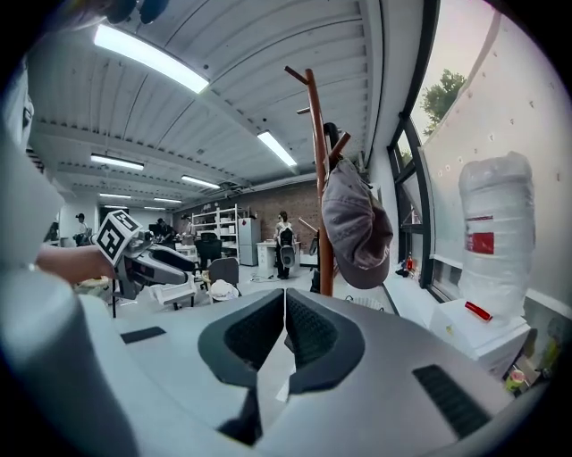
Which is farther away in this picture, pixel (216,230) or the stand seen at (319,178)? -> pixel (216,230)
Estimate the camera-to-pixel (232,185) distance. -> 434 cm
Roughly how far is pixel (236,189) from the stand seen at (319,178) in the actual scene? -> 461 cm
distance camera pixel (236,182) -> 409 cm
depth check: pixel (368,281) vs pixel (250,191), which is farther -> pixel (250,191)
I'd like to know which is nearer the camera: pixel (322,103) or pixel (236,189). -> pixel (322,103)
